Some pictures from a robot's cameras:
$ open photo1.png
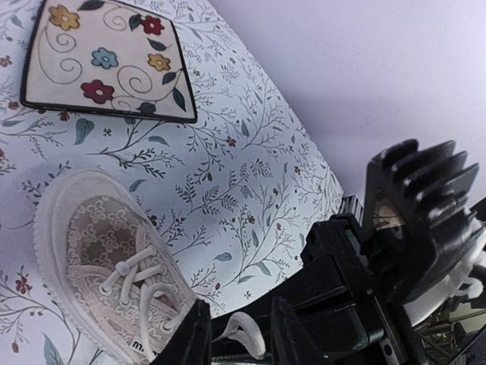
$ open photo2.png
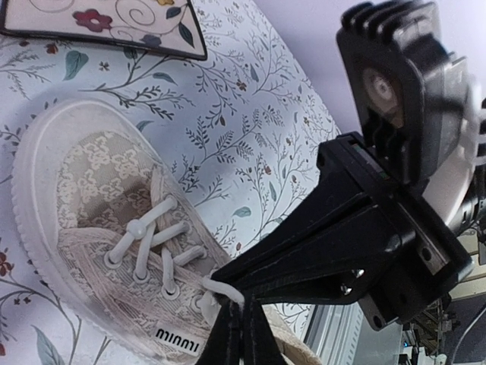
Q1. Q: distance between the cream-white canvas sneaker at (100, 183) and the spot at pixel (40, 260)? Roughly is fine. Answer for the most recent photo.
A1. I'd say 5 cm.

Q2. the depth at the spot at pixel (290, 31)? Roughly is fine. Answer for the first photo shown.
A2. That's 53 cm.

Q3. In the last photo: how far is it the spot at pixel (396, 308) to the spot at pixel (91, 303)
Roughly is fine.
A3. Looks like 15 cm.

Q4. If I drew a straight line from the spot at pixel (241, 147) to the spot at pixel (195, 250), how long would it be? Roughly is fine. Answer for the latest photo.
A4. Best guess: 17 cm.

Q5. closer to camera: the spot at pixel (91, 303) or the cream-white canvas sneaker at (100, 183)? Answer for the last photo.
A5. The spot at pixel (91, 303) is closer to the camera.

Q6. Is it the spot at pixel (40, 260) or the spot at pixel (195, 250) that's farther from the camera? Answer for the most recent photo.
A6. That would be the spot at pixel (195, 250).

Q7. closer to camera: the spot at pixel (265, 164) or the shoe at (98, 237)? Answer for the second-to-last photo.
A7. Pretty sure it's the shoe at (98, 237).

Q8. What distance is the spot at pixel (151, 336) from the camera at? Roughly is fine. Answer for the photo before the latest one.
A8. About 14 cm.

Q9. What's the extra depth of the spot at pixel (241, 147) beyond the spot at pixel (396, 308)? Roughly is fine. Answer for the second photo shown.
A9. 18 cm behind.

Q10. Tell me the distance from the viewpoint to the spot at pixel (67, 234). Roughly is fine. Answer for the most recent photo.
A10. 10 cm from the camera.

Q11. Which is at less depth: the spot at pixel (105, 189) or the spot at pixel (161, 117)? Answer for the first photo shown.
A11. Going with the spot at pixel (105, 189).

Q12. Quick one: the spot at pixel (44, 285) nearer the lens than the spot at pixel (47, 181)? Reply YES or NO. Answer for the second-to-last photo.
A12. YES

